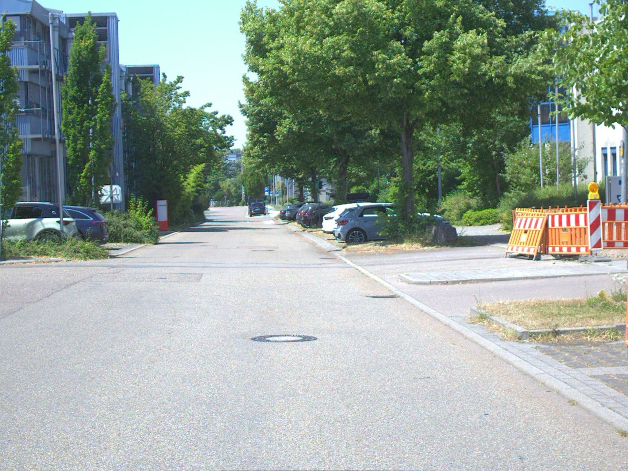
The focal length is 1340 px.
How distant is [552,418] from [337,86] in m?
31.0

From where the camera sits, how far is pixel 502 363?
13435 millimetres

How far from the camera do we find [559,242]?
30.5 meters

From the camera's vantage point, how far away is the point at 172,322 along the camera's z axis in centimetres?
1881

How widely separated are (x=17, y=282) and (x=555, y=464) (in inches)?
873

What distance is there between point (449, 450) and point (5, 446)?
119 inches

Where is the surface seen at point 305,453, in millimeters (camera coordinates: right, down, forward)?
(-55, 1415, 8793)

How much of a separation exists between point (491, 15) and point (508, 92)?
7.63ft

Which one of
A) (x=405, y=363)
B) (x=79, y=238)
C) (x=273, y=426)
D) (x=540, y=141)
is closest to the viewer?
(x=273, y=426)

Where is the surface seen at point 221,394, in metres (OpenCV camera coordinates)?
(-0.79, 1.36, 11.56)

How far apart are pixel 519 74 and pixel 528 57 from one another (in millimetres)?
1116

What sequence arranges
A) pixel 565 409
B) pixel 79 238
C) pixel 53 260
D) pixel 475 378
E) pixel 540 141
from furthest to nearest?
pixel 540 141 → pixel 79 238 → pixel 53 260 → pixel 475 378 → pixel 565 409

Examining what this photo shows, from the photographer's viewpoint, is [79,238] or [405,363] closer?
[405,363]

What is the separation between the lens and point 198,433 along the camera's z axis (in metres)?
9.61

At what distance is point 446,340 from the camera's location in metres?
15.8

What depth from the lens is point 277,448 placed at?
8945 millimetres

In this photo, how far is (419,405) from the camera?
426 inches

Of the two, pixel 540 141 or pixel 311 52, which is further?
pixel 540 141

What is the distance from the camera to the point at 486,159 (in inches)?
2361

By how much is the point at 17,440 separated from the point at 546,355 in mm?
6388

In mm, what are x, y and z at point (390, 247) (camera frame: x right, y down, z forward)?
(2340, 360, 41277)

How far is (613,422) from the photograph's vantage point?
380 inches

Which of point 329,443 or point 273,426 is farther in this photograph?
point 273,426
